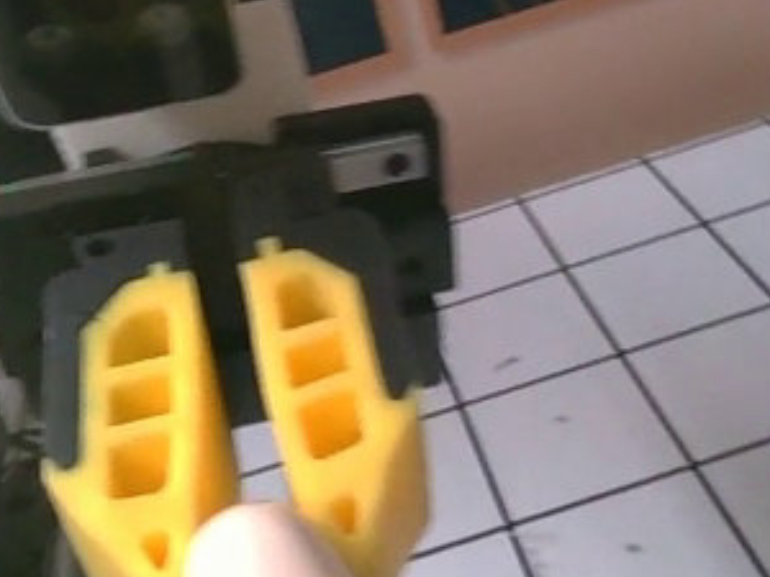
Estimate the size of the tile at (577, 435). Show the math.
Actual size ≈ 9.4 cm
Edge pixels: (491, 464), (652, 411)
Apparent size = √((652 − 491)² + (464 − 411)²) = 169 px
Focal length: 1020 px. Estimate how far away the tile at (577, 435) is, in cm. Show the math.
Depth = focal length × actual size ÷ apparent size = 1020 × 9.4 ÷ 169 = 56.7 cm
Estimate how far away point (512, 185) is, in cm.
81.7
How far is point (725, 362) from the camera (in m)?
0.577
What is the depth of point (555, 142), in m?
0.836
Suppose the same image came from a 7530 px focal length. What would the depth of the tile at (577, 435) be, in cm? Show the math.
Depth = focal length × actual size ÷ apparent size = 7530 × 9.4 ÷ 169 = 418.8 cm
